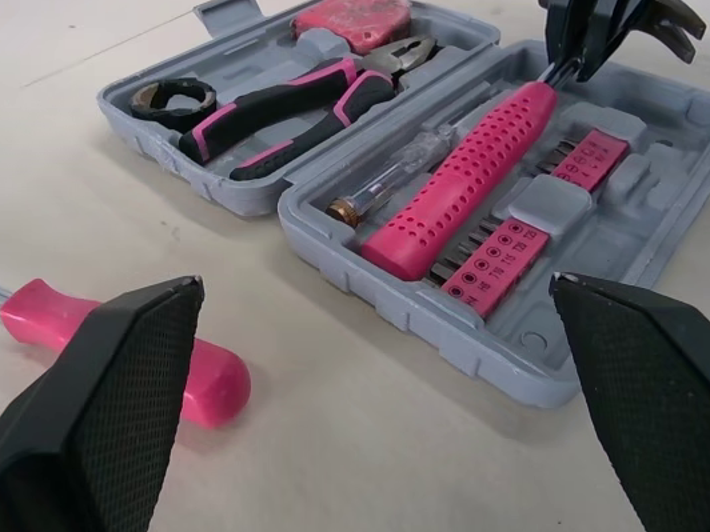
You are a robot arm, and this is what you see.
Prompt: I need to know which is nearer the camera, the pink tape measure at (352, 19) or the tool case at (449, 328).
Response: The tool case.

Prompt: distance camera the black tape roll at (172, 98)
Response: Roughly 26.6 centimeters.

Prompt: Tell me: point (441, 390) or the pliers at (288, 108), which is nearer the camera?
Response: Point (441, 390).

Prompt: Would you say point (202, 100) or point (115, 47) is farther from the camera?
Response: Point (115, 47).

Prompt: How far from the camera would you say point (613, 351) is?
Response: Roughly 8.4 centimeters.

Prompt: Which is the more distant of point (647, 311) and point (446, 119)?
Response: Point (446, 119).

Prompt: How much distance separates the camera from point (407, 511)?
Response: Roughly 14.1 centimeters.

